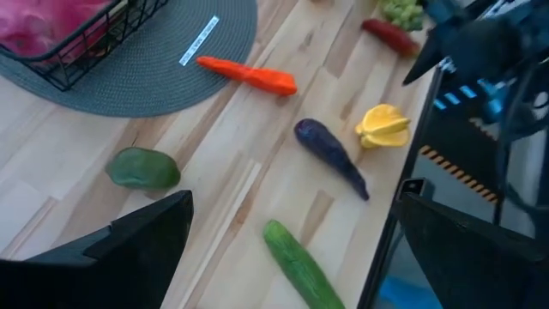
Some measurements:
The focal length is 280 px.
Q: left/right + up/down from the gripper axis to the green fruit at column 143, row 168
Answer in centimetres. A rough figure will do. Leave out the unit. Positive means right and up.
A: (-15, -6)
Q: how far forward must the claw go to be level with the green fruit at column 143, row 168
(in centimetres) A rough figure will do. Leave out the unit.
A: 18
